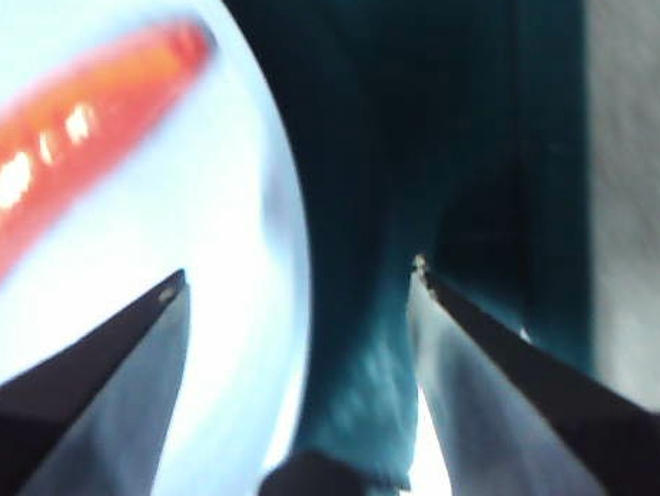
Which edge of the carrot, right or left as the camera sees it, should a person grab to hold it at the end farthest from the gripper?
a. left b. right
a.
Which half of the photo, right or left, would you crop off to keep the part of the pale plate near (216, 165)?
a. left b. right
b.
